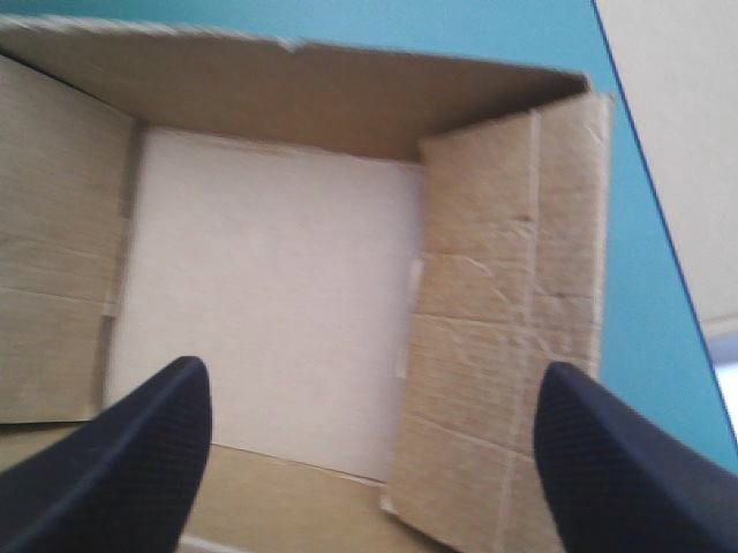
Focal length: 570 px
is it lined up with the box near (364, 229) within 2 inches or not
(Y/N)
Y
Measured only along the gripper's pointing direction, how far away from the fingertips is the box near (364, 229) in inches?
8.3
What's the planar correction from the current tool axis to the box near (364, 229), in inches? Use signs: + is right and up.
[-0.1, -1.3]
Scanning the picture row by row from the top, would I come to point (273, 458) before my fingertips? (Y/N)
N
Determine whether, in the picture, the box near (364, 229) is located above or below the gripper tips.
above
